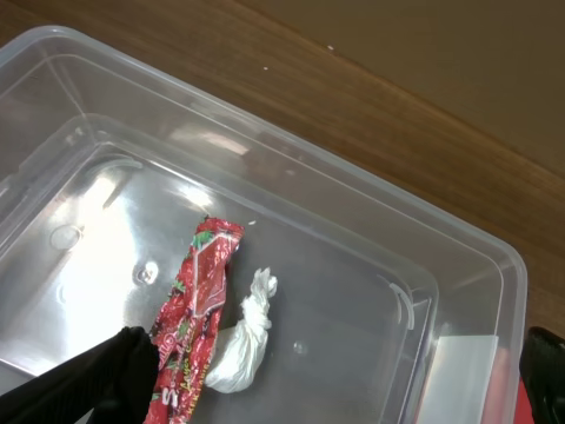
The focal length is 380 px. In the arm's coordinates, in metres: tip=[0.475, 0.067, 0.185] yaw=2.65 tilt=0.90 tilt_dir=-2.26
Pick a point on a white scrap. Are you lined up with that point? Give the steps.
White scrap: at (243, 346)
Going straight down, the gripper lands at: (272, 371)
Error right in the image ~ -0.022 m
Error up in the image ~ 0.013 m
Image right, in the arm's axes = (cos(yaw), sin(yaw)) = (cos(2.65), sin(2.65)) = (-0.882, 0.472)
Image up, in the arm's axes = (-sin(yaw), cos(yaw)) = (-0.472, -0.882)
Move = error right * image right + error up * image up = -0.022 * (-0.882, 0.472) + 0.013 * (-0.472, -0.882) = (0.013, -0.022) m
New position = tip + move = (0.475, 0.067) + (0.013, -0.022) = (0.488, 0.045) m
Distance to move = sqrt(0.013**2 + (-0.022)**2) = 0.026 m
Lined up (within 0.02 m)? 0.026 >= 0.02, so no
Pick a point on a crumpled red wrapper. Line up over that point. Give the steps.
Crumpled red wrapper: at (198, 299)
Going straight down, the gripper lands at: (272, 371)
Error right in the image ~ -0.053 m
Error up in the image ~ 0.042 m
Image right, in the arm's axes = (cos(yaw), sin(yaw)) = (cos(2.65), sin(2.65)) = (-0.882, 0.472)
Image up, in the arm's axes = (-sin(yaw), cos(yaw)) = (-0.472, -0.882)
Move = error right * image right + error up * image up = -0.053 * (-0.882, 0.472) + 0.042 * (-0.472, -0.882) = (0.027, -0.062) m
New position = tip + move = (0.475, 0.067) + (0.027, -0.062) = (0.502, 0.005) m
Distance to move = sqrt(0.027**2 + (-0.062)**2) = 0.068 m
Lined up already (within 0.02 m)? 0.068 >= 0.02, so no
